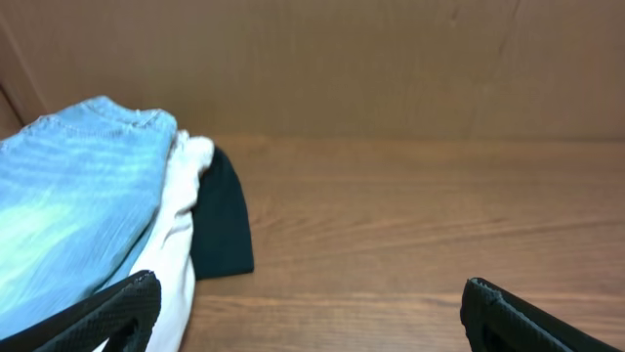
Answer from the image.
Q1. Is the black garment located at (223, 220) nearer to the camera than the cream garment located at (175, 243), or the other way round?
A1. the cream garment

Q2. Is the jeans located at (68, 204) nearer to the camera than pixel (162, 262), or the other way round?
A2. pixel (162, 262)

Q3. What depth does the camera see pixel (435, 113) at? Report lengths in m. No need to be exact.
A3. 0.61 m

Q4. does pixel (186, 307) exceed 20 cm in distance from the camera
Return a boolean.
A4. true

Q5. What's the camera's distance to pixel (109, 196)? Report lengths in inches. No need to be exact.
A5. 13 in

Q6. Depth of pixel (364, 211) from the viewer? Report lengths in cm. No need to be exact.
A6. 43 cm

